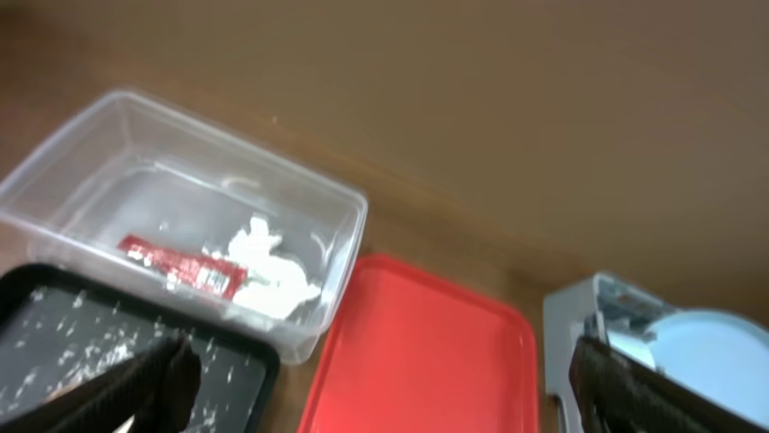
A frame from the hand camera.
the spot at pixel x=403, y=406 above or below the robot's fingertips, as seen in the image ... below
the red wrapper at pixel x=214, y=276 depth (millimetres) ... 429
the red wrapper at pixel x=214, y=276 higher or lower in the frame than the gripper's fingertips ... higher
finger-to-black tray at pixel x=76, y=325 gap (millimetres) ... 430
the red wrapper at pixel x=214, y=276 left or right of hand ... left
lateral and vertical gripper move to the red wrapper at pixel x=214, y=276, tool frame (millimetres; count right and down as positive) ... (-188, 175)
